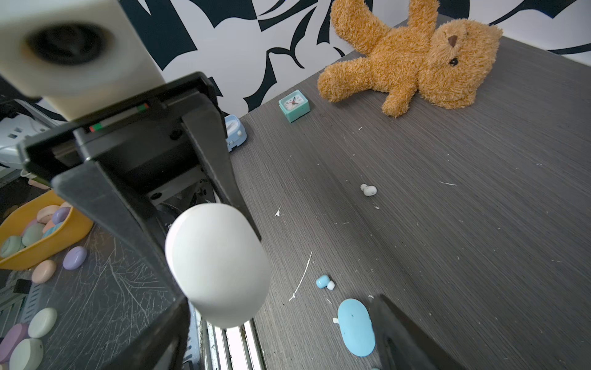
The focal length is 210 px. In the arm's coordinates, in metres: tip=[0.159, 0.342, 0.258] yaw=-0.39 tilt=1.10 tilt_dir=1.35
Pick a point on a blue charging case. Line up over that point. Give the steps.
Blue charging case: pixel (356, 326)
Going straight down, the gripper lands at: (334, 328)
Gap right in the image ~ 0.029 m
Gap up in the image ~ 0.000 m
Image right, in the arm's axes = (cos(yaw), sin(yaw)) = (cos(-0.39), sin(-0.39)) = (0.925, -0.380)
Image up, in the arm's axes = (-sin(yaw), cos(yaw)) = (0.380, 0.925)
Move = gap right * image right + gap up * image up = 0.029 * (0.925, -0.380) + 0.000 * (0.380, 0.925) = (0.027, -0.011) m
Target = tip + move = (0.159, 0.342) + (0.027, -0.011) = (0.186, 0.331) m
Distance to move = sqrt(0.027**2 + (-0.011)**2) = 0.029 m
Lined up already (within 0.02 m)? 0.029 >= 0.02, so no
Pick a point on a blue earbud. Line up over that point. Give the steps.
Blue earbud: pixel (323, 281)
Going straight down, the gripper lands at: (334, 328)
Gap right in the image ~ -0.008 m
Gap up in the image ~ 0.055 m
Image right, in the arm's axes = (cos(yaw), sin(yaw)) = (cos(-0.39), sin(-0.39)) = (0.925, -0.380)
Image up, in the arm's axes = (-sin(yaw), cos(yaw)) = (0.380, 0.925)
Move = gap right * image right + gap up * image up = -0.008 * (0.925, -0.380) + 0.055 * (0.380, 0.925) = (0.014, 0.054) m
Target = tip + move = (0.159, 0.342) + (0.014, 0.054) = (0.173, 0.396) m
Distance to move = sqrt(0.014**2 + 0.054**2) = 0.056 m
Lined up already (within 0.02 m)? 0.056 >= 0.02, so no
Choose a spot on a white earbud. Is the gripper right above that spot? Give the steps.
White earbud: pixel (369, 189)
Going straight down, the gripper lands at: (334, 328)
Gap right in the image ~ 0.089 m
Gap up in the image ~ 0.188 m
Image right, in the arm's axes = (cos(yaw), sin(yaw)) = (cos(-0.39), sin(-0.39)) = (0.925, -0.380)
Image up, in the arm's axes = (-sin(yaw), cos(yaw)) = (0.380, 0.925)
Move = gap right * image right + gap up * image up = 0.089 * (0.925, -0.380) + 0.188 * (0.380, 0.925) = (0.154, 0.140) m
Target = tip + move = (0.159, 0.342) + (0.154, 0.140) = (0.313, 0.482) m
Distance to move = sqrt(0.154**2 + 0.140**2) = 0.208 m
Lined up (within 0.02 m)? 0.208 >= 0.02, so no
